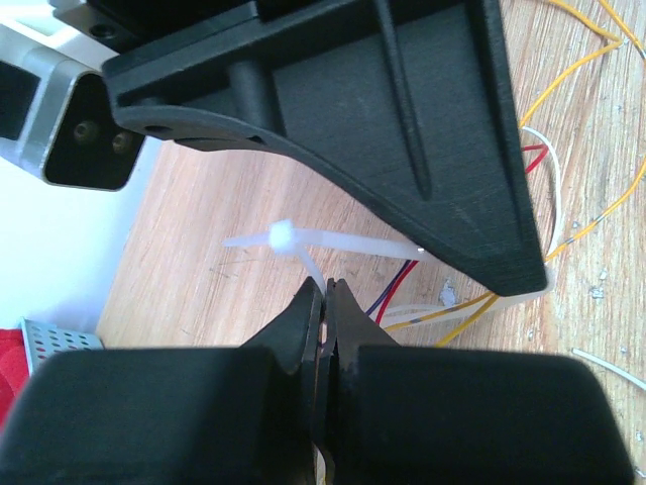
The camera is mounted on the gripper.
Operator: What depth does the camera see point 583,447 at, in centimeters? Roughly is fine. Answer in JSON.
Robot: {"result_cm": 3}
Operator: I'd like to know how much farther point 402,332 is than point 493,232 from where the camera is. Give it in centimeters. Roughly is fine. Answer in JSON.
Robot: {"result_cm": 11}
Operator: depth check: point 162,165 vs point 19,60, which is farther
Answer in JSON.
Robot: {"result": "point 162,165"}
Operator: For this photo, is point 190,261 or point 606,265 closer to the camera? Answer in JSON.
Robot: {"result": "point 606,265"}
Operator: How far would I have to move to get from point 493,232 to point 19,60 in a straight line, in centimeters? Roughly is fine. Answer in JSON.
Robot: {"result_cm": 15}
